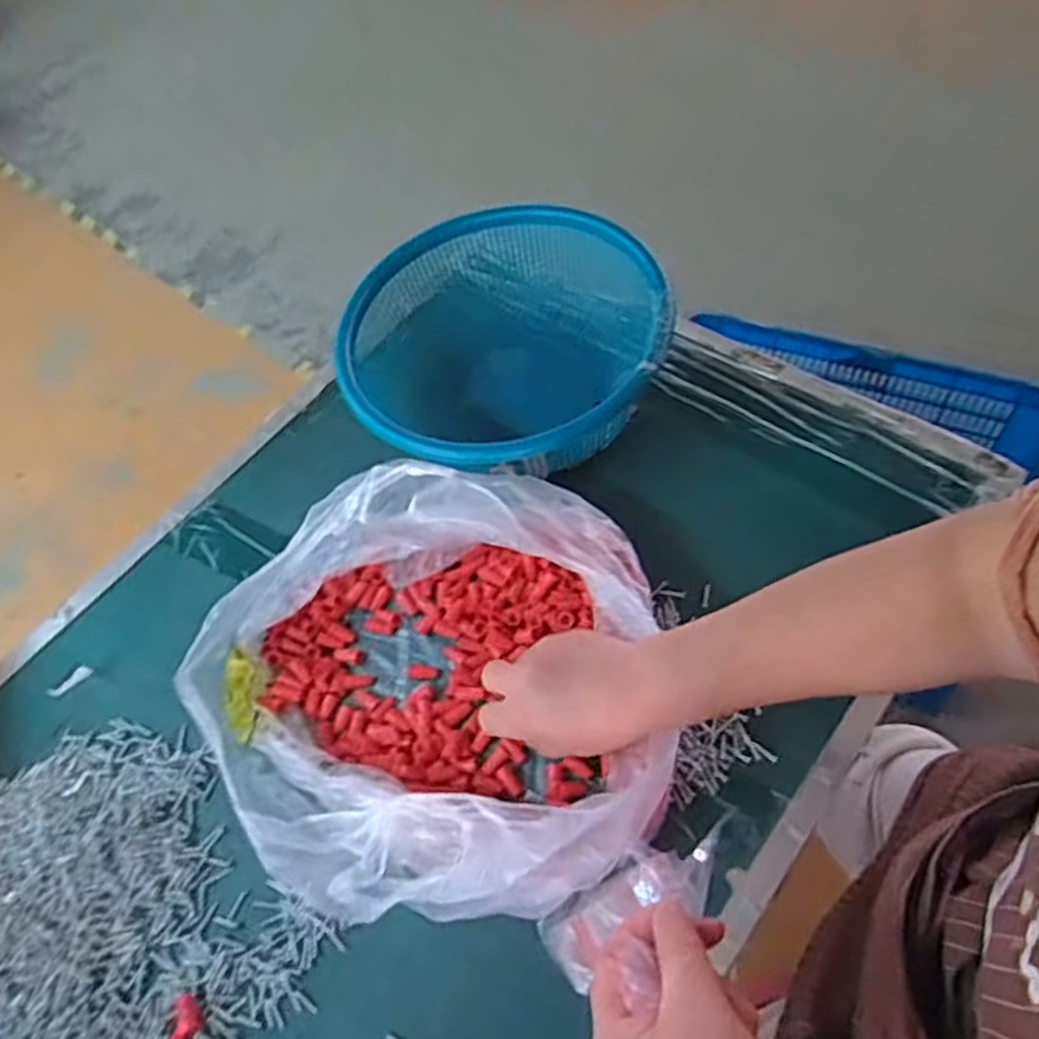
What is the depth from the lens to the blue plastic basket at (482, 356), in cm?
72.6
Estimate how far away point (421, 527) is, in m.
0.530
